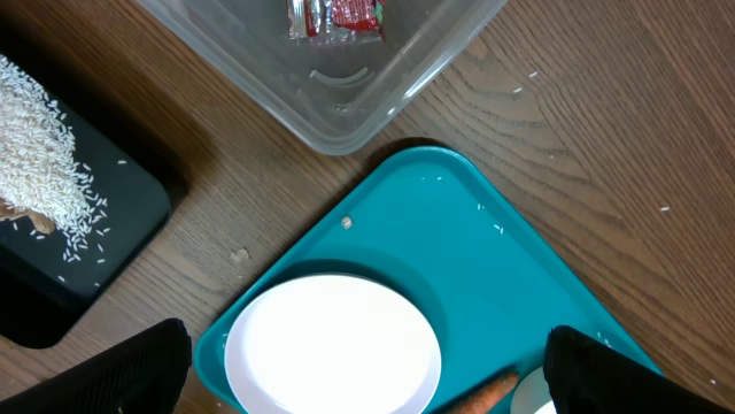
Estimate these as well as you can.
- tool tip to the black tray @ (44, 303) along axis: 176 mm
- the black tray @ (44, 303) offset left or right: 277 mm left
